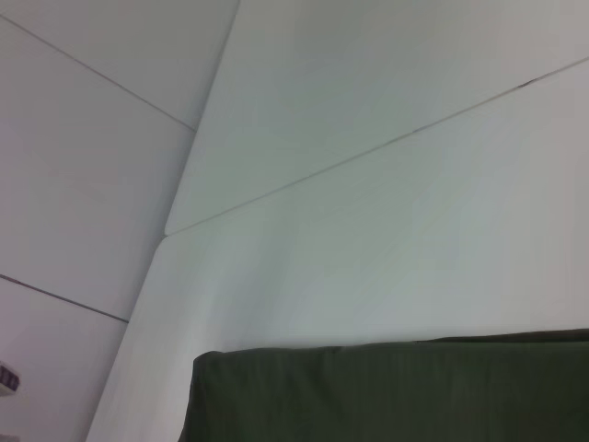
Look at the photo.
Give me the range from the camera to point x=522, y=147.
Close to 428 millimeters.

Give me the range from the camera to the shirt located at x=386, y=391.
Close to 421 millimeters.

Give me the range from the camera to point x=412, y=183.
Close to 511 millimeters.

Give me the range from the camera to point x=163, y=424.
Close to 714 millimeters.

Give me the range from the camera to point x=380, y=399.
Close to 423 millimeters.

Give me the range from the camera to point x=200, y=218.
Close to 919 millimeters.

